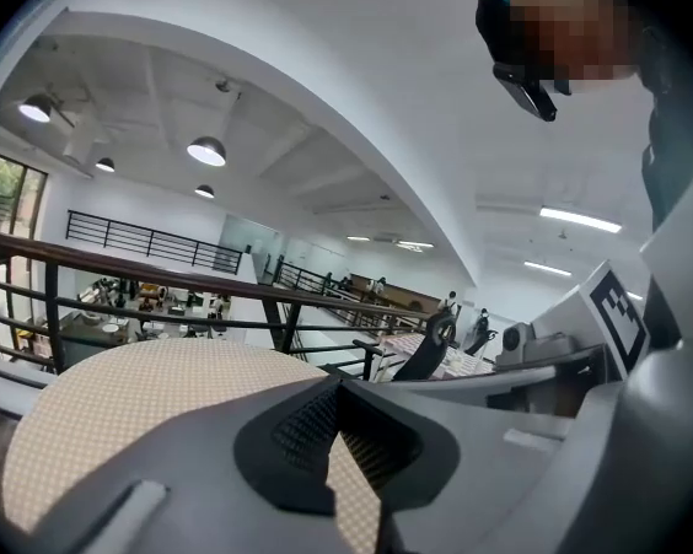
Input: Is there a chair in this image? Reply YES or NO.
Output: YES
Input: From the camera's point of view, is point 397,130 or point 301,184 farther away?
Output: point 301,184
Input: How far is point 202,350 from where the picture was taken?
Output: 57 centimetres
